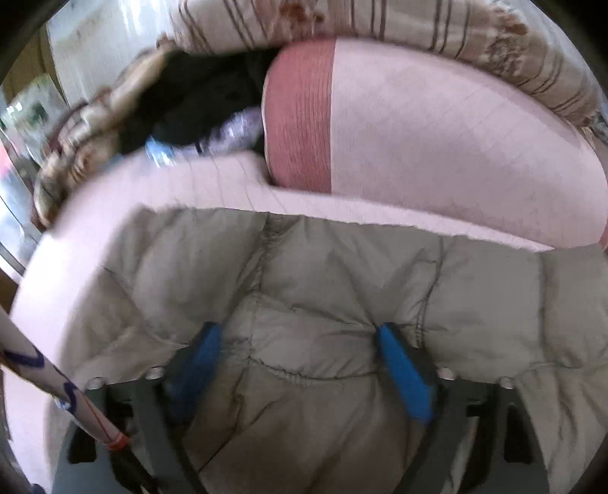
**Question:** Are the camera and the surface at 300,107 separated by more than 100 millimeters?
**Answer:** Yes.

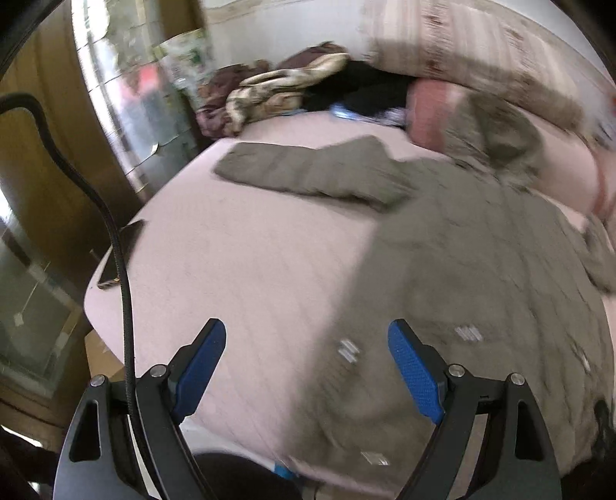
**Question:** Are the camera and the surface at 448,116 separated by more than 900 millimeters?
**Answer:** No.

